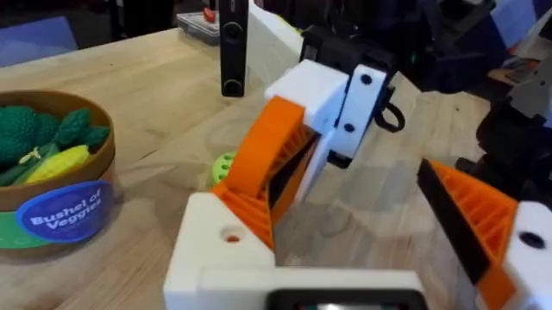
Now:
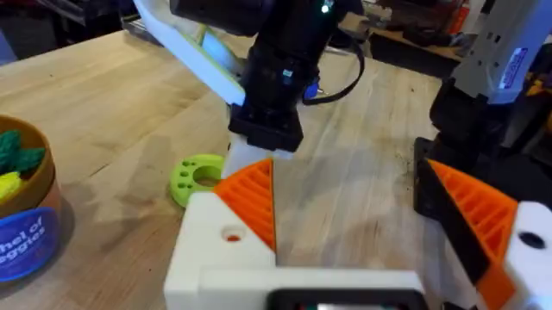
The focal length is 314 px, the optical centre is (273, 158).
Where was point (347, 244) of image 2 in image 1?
[378, 254]
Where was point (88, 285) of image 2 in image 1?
[131, 257]
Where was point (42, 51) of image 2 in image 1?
[99, 42]
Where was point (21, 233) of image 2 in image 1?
[82, 201]
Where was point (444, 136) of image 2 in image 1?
[489, 157]
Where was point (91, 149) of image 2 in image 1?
[143, 135]
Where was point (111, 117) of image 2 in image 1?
[162, 107]
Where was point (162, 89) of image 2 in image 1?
[210, 85]
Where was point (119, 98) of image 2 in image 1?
[170, 90]
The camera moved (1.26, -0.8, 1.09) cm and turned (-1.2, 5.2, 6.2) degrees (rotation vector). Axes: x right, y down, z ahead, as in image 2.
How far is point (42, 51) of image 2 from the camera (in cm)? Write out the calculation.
In image 1: (99, 42)
Lens distortion: small
Corrected for the turn = (99, 42) rotated by (1.2, -5.2, -6.2) degrees = (45, 50)
Shift in x = 45 - 42 = 3 px, too small to triangulate
Estimated depth: about 242.9 cm
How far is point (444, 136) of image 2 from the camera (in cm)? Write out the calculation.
In image 1: (489, 157)
Lens distortion: small
Corrected for the turn = (489, 157) rotated by (1.2, -5.2, -6.2) degrees = (448, 130)
Shift in y = 130 - 136 = -6 px, too small to triangulate
Estimated depth: about 44.8 cm
